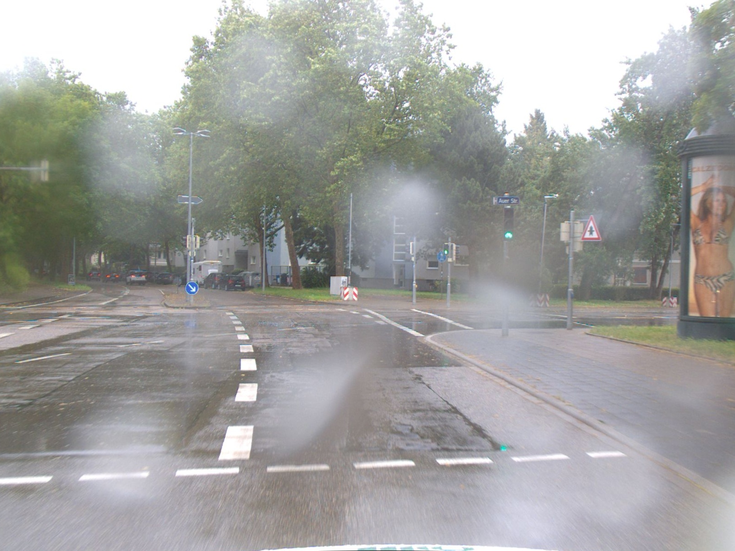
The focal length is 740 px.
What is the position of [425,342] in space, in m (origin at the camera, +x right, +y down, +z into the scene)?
(1.35, 1.49, 17.19)

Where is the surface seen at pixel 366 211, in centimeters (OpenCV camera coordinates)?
(-3, -365, 4421)

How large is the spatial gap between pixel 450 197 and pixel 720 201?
26767 mm

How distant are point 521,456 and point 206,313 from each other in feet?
101

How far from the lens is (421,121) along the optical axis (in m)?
44.5

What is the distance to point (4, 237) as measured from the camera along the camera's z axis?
41.7 metres

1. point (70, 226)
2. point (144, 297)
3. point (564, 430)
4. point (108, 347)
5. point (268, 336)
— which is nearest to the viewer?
point (564, 430)

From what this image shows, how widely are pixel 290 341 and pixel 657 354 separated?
303 inches

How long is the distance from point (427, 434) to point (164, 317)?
2983cm

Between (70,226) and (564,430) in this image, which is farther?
(70,226)

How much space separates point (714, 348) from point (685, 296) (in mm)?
3290

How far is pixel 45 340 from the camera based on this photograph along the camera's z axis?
17271 mm

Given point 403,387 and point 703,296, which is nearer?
point 403,387

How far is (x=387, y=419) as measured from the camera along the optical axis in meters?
8.06

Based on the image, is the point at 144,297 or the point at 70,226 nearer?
the point at 144,297

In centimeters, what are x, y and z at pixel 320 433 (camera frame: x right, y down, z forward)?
(-45, 145, 716)

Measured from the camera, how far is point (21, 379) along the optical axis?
10667mm

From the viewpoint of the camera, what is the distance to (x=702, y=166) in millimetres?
16423

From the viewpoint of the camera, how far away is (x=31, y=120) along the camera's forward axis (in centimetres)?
4512

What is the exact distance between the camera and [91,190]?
1778 inches

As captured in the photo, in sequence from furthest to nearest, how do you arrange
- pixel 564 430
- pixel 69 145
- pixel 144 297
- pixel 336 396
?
pixel 69 145, pixel 144 297, pixel 336 396, pixel 564 430

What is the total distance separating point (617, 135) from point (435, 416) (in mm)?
50888

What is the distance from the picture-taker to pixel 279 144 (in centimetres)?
4573
